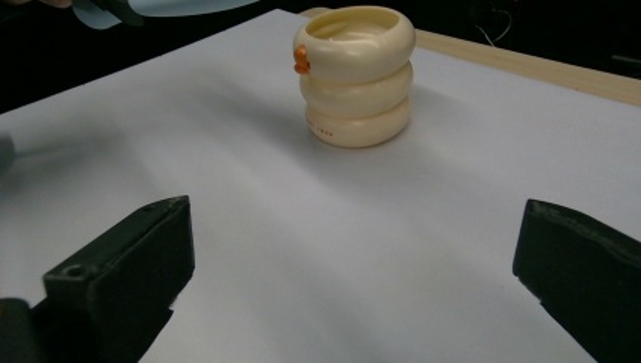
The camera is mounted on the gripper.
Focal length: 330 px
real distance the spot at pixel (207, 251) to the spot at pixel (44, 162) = 0.26 meters.
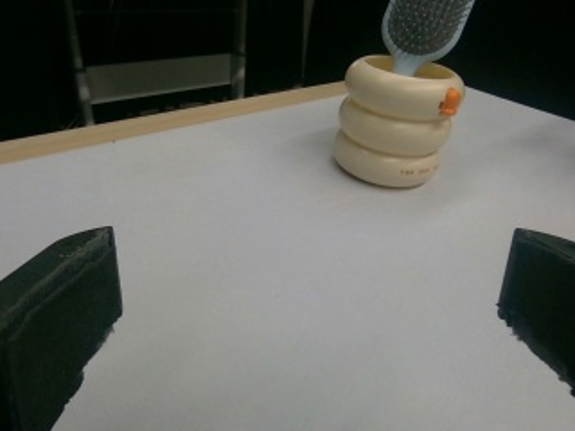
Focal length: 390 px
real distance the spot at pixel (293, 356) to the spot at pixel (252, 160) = 0.22 meters.
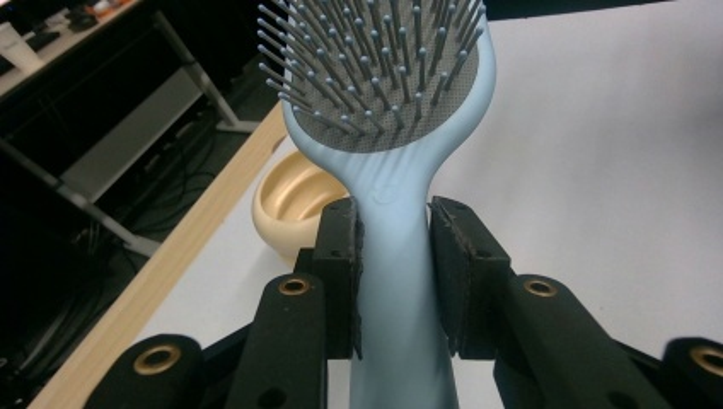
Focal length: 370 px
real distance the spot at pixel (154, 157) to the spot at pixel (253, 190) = 1.79 meters.
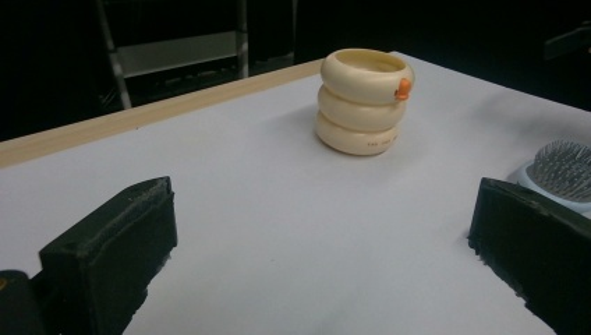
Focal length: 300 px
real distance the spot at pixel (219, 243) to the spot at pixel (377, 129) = 0.20 meters.
